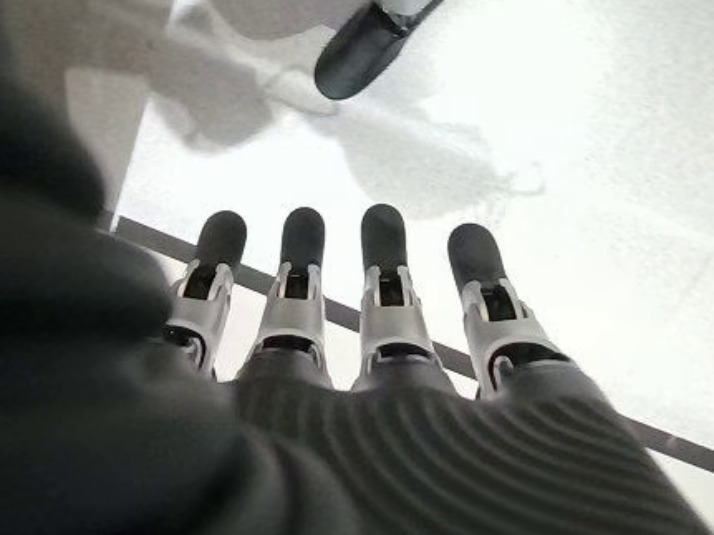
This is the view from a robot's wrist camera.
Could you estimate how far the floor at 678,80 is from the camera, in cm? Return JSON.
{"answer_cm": 53.8}
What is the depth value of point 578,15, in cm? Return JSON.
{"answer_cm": 52.1}
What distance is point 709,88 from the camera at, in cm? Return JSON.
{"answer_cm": 54.0}
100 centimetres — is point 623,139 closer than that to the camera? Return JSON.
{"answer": true}
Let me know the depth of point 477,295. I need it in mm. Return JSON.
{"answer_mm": 116}
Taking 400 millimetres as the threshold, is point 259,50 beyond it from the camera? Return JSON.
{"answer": true}
